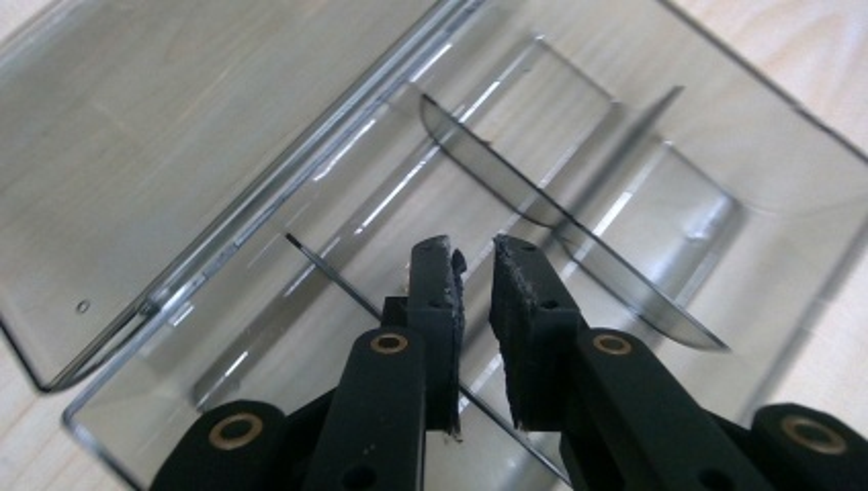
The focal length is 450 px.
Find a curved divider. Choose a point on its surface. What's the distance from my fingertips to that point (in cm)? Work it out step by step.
Where the fingertips would meet: at (472, 275), depth ≈ 11.4 cm
Curved divider: at (533, 195), depth ≈ 14.8 cm
Forward = object depth - fingertip depth = 14.8 - 11.4 = 3.4 cm
Right of the fingertips ≈ 2.3 cm
Down from the fingertips ≈ -2.4 cm
Straight-line distance = √(forward² + right² + down²) = √(3.4² + 2.3² + (-2.4)²) = 4.8 cm
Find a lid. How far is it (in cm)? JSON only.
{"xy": [154, 134], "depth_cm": 15.5}
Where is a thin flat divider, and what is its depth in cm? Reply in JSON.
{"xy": [328, 269], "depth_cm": 14.9}
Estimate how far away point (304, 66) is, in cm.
16.3
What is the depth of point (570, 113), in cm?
16.8
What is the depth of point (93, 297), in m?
0.144
